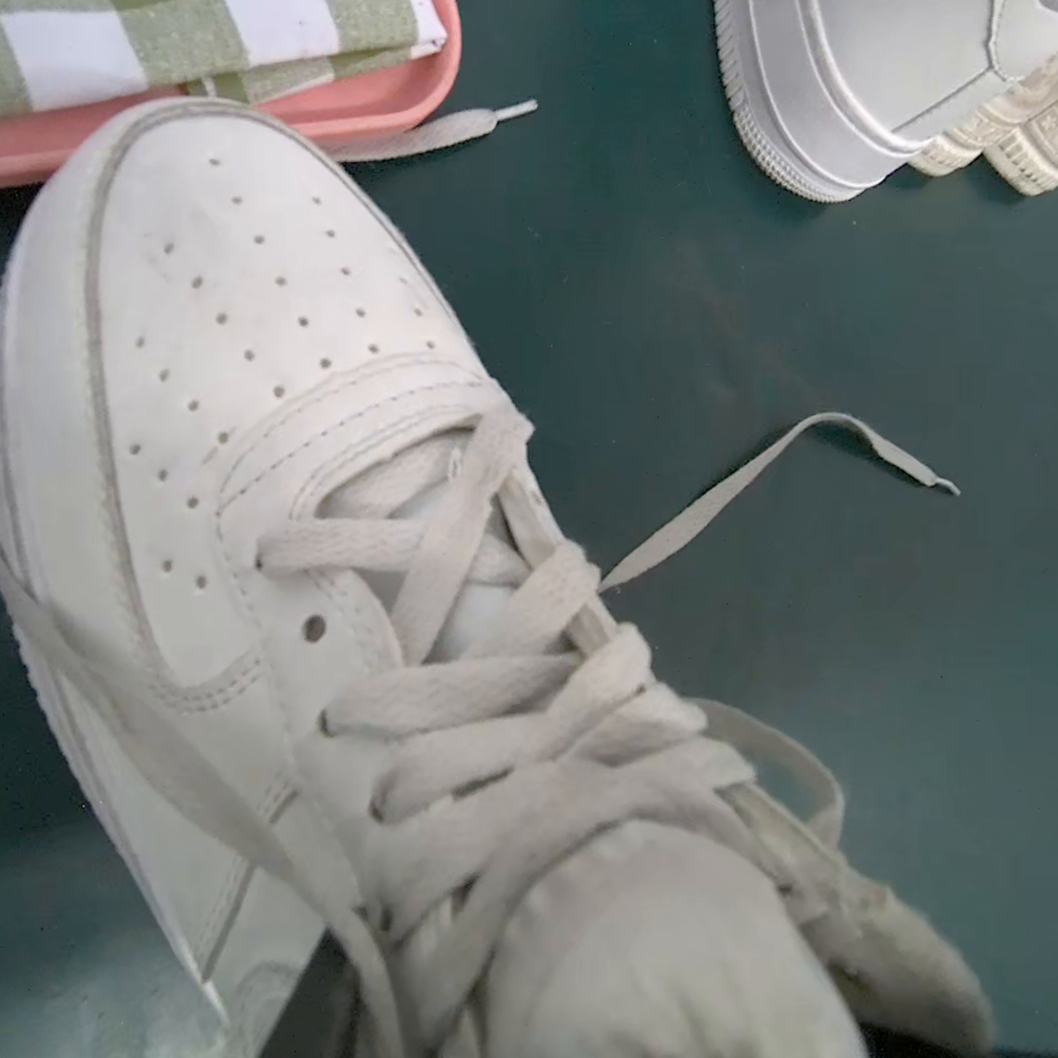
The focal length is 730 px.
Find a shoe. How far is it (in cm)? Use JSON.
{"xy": [375, 737], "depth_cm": 9.3}
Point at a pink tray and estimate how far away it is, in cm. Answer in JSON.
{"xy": [8, 151], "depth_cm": 14.9}
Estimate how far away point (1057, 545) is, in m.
0.319
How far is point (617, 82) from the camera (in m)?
0.239
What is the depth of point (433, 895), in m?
0.079
